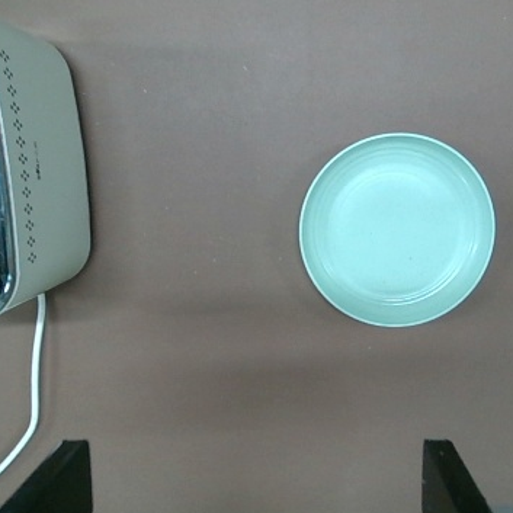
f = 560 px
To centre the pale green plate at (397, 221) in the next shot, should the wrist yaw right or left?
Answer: right
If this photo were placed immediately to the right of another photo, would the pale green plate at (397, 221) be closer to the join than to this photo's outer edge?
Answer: no
